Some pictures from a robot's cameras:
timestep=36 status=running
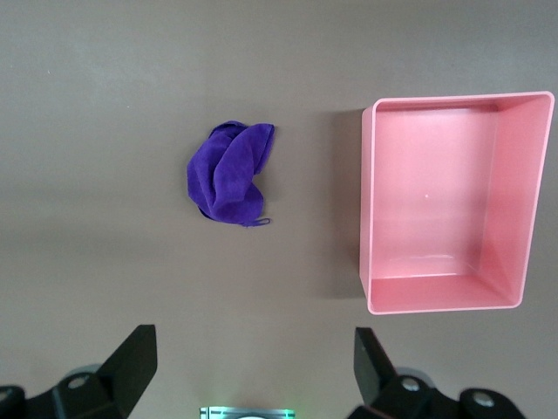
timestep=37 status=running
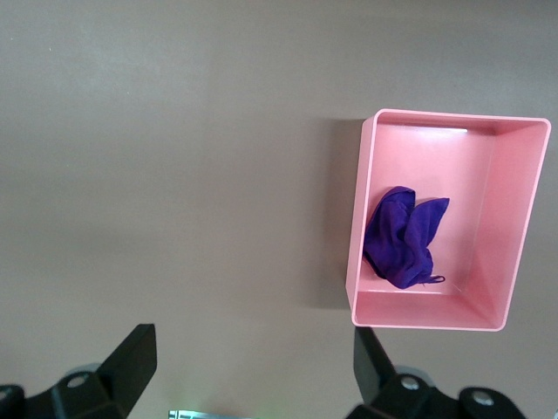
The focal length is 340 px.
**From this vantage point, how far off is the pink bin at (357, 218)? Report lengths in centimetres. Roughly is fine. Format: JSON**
{"estimate_cm": 53}

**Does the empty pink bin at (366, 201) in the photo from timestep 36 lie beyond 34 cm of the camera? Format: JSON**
{"estimate": true}

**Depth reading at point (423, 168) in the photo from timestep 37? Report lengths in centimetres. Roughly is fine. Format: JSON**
{"estimate_cm": 56}

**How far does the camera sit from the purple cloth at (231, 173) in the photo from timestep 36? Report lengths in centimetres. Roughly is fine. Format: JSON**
{"estimate_cm": 49}

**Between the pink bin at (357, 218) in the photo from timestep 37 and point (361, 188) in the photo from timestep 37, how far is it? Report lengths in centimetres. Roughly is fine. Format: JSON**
{"estimate_cm": 5}

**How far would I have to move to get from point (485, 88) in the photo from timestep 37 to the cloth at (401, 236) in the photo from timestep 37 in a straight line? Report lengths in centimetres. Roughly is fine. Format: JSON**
{"estimate_cm": 27}

